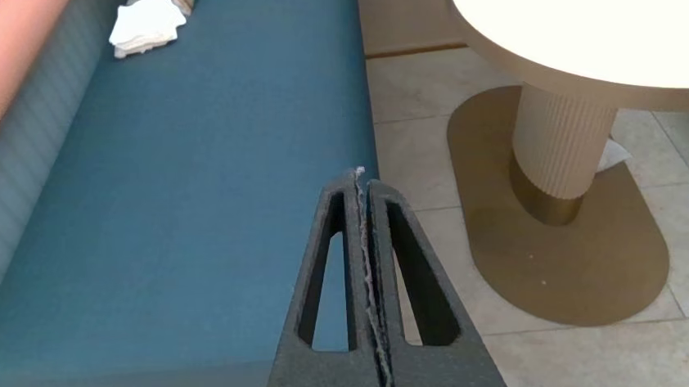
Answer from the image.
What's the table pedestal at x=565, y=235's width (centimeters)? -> 41.1 cm, roughly.
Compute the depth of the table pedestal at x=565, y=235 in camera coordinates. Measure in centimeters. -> Depth: 115.9 cm.
